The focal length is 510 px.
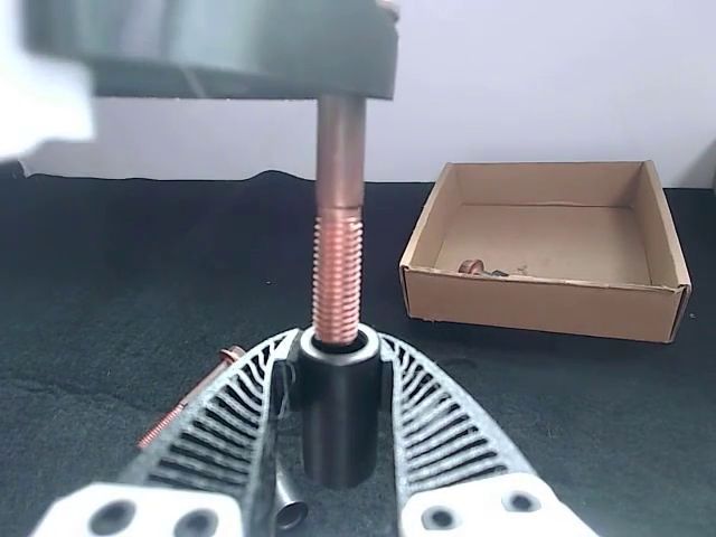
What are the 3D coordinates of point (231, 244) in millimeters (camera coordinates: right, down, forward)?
(-109, -15, 456)

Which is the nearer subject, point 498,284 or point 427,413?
point 427,413

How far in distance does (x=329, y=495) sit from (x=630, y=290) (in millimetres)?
181

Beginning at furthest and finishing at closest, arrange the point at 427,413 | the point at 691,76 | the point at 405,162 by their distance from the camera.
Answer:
the point at 405,162, the point at 691,76, the point at 427,413

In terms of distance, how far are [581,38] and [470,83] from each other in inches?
3.29

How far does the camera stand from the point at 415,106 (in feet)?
1.428

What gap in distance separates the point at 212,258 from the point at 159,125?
190 millimetres

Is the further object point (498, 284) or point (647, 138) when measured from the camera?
point (647, 138)

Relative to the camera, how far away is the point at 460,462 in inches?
3.47

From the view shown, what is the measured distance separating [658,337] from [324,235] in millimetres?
237

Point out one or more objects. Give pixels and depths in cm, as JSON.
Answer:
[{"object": "sleeve", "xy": [339, 418], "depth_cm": 11.8}]

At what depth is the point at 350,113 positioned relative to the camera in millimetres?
97

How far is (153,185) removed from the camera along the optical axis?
598mm

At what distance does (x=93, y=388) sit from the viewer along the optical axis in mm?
328

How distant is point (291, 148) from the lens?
1.645 ft

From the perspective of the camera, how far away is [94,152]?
590 millimetres

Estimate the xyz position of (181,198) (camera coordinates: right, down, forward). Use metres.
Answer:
(-0.185, -0.068, 0.552)

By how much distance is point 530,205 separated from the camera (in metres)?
0.402
